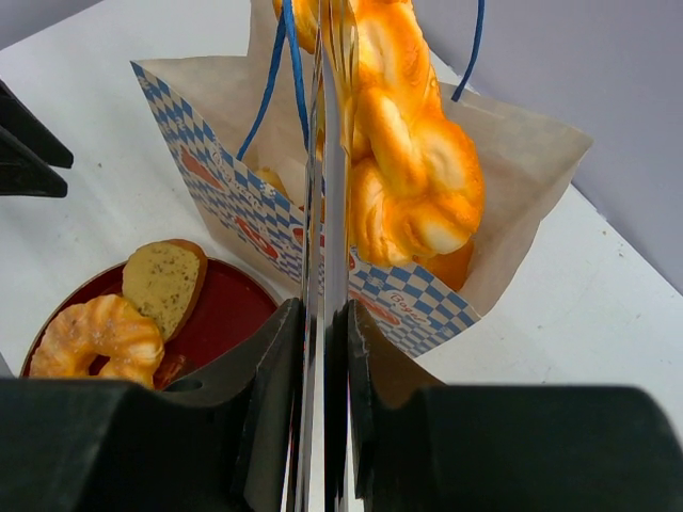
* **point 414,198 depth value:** 190 millimeters.
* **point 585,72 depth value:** 473 millimeters.
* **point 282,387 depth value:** 91 millimeters.
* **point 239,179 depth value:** 271 millimeters.
